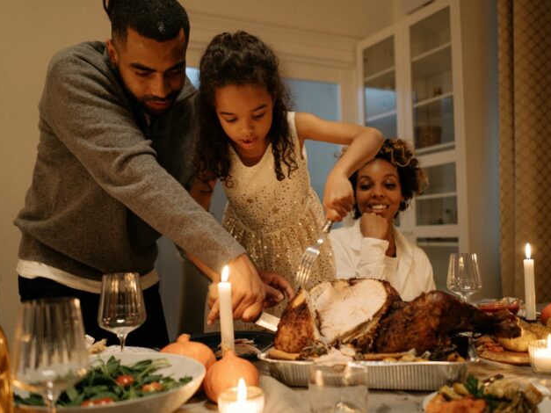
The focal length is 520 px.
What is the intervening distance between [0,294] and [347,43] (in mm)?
2748

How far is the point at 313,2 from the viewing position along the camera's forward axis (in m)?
3.62

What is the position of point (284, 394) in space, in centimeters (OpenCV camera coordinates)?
(1, 29, 81)

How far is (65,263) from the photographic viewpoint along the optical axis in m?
1.43

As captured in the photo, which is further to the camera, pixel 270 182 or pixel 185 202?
pixel 270 182

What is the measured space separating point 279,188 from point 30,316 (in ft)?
3.53

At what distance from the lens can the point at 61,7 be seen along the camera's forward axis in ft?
9.74

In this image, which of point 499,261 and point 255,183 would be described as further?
point 499,261

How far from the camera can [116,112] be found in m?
1.26

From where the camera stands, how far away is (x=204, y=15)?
10.7 feet

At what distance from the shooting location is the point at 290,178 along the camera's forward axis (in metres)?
1.63

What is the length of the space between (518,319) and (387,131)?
2.59 metres

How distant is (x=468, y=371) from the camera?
0.93 meters

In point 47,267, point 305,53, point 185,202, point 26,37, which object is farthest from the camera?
point 305,53

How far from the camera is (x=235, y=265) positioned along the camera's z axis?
3.53 feet

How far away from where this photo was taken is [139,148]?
114 centimetres

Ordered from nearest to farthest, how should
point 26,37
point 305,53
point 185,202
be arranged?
1. point 185,202
2. point 26,37
3. point 305,53

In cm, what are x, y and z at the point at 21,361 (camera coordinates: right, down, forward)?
(-28, 17, 59)

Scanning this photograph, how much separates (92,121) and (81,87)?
10 centimetres

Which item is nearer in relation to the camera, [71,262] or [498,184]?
[71,262]

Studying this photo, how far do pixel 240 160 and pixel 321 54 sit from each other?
232 cm

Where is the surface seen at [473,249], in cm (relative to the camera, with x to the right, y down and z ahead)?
(114, 25, 295)

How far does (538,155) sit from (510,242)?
52 centimetres
